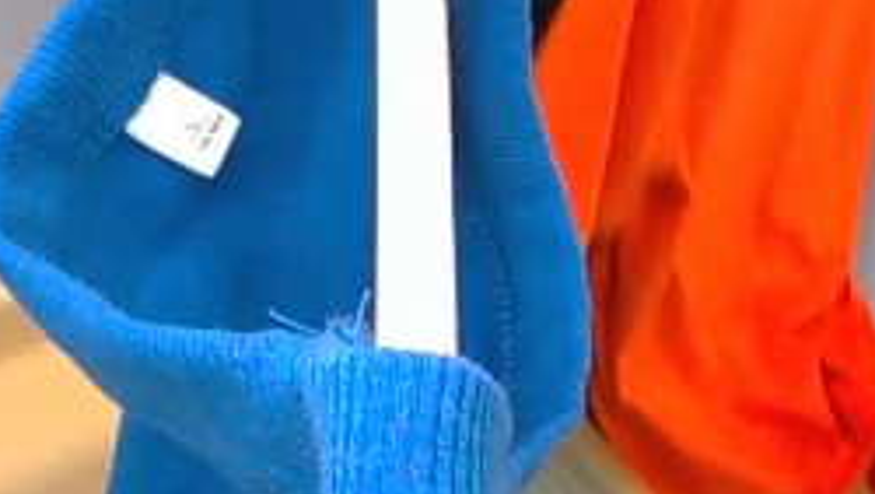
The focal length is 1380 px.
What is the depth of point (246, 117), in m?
0.218
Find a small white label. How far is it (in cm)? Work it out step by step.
Pixel: (180, 124)
Edge pixels: (141, 104), (229, 148)
Size in the image = √((229 - 141)² + (148 - 104)²) = 98 px
Actual size ≈ 1.5 cm
Depth = focal length × actual size / size in the image = 1380 × 1.5 / 98 = 21.1 cm
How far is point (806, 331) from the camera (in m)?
0.862
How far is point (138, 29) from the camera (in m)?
0.204
